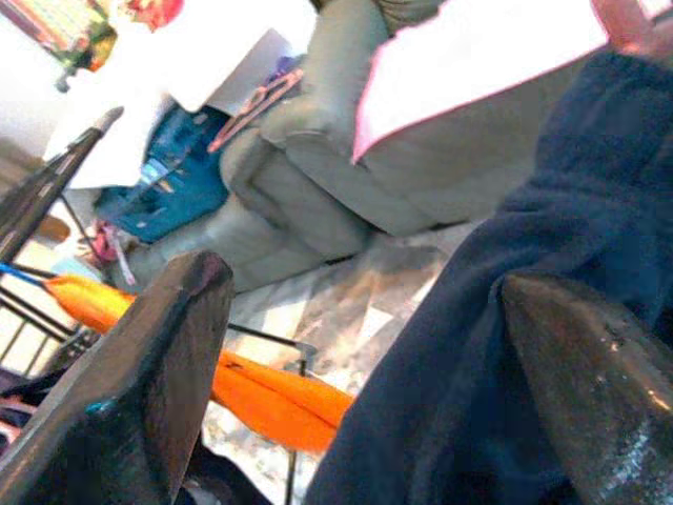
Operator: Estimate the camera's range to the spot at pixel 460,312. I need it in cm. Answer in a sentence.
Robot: The spot at pixel 460,312 has a depth from the camera of 10.8 cm.
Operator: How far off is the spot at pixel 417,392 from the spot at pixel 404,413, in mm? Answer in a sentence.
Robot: distance from the spot at pixel 404,413 to the spot at pixel 417,392 is roughly 7 mm
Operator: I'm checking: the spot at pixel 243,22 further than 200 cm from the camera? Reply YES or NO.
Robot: NO
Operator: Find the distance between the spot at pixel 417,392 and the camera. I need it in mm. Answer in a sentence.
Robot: From the viewpoint of this photo, the spot at pixel 417,392 is 111 mm away.
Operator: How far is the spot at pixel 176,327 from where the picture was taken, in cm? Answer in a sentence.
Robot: The spot at pixel 176,327 is at a depth of 6.8 cm.
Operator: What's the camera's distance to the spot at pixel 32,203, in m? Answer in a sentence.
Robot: The distance between the lens and the spot at pixel 32,203 is 0.596 m.
